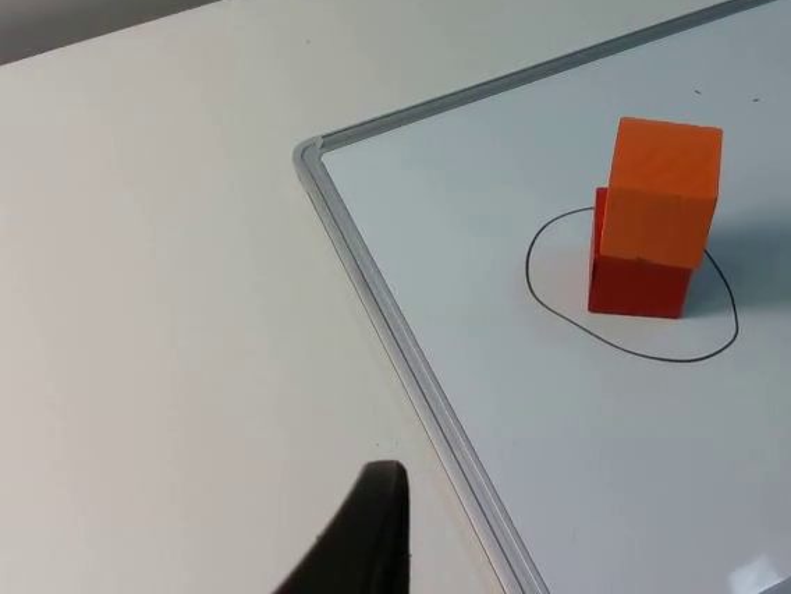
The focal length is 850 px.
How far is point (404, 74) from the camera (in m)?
0.640
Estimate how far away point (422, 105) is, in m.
0.606
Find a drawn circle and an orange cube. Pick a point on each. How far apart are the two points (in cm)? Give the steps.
Drawn circle: at (734, 335), depth ≈ 45.7 cm
Orange cube: at (666, 162), depth ≈ 40.2 cm
Difference across the image ≈ 9.9 cm
Depth difference = 45.7 − 40.2 = 5.5 cm
Distance = √(difference across the image² + depth difference²) = √(9.9² + 5.5²) = 11.3 cm
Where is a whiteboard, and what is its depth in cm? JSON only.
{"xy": [610, 469], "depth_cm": 41.2}
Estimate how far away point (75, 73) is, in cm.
67.2
